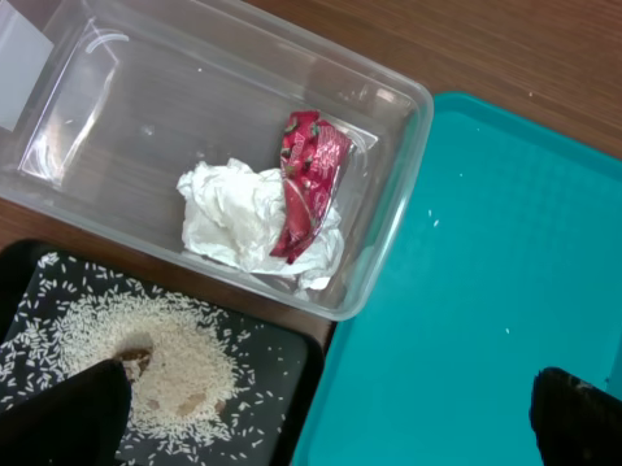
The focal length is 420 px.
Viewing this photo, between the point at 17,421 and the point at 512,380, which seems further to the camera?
the point at 512,380

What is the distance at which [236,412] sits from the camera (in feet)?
1.236

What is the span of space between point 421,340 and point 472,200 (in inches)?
5.75

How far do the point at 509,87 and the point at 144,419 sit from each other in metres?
0.472

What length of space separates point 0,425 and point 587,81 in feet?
1.776

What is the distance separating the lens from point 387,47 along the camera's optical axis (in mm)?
418

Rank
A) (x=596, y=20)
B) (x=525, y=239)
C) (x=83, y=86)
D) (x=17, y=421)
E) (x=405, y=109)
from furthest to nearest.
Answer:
(x=596, y=20) → (x=525, y=239) → (x=83, y=86) → (x=405, y=109) → (x=17, y=421)

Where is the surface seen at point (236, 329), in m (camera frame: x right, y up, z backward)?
(-0.066, -0.086, -0.382)

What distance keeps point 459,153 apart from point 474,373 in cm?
21.5

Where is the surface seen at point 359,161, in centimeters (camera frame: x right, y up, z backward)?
(4.6, 6.8, -40.1)

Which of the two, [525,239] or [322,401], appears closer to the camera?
[322,401]

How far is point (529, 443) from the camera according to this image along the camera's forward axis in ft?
1.310

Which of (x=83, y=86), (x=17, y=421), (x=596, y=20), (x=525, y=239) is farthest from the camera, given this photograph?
(x=596, y=20)

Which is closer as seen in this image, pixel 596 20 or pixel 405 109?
pixel 405 109

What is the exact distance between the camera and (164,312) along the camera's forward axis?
37.6 centimetres

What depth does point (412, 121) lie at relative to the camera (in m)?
0.320

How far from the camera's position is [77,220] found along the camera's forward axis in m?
0.318

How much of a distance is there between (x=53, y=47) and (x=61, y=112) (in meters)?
0.052

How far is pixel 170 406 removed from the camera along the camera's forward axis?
0.370 metres

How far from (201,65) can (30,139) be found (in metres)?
0.159

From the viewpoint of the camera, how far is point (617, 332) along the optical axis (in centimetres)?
41.6

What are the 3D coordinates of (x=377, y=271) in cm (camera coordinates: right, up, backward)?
(4.7, -2.8, -29.8)

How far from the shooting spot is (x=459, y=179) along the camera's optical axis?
41.0cm
